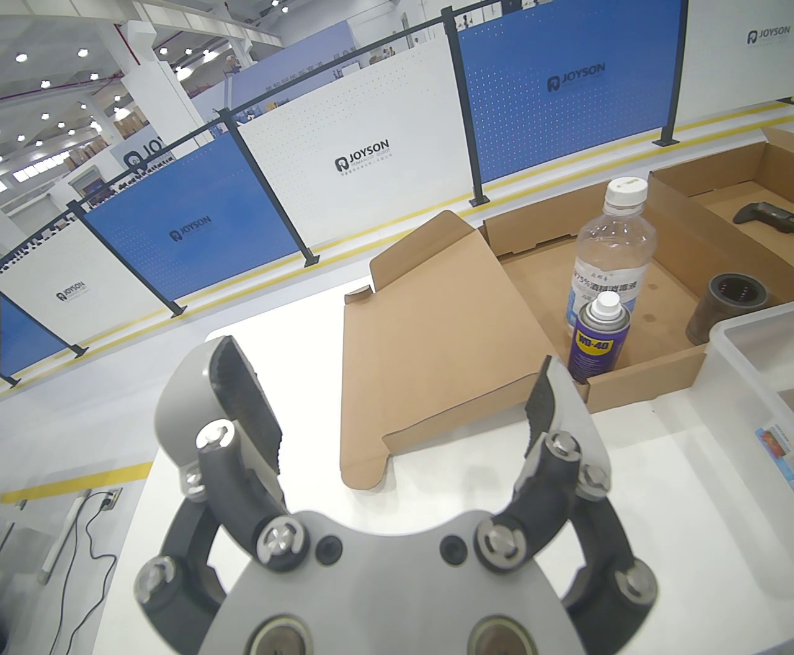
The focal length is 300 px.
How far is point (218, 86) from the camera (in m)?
2.404
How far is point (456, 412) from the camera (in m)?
0.273
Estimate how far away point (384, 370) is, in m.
0.407
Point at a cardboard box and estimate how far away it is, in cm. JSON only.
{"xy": [448, 344], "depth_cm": 37.2}
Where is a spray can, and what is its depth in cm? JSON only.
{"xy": [602, 321], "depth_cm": 25.5}
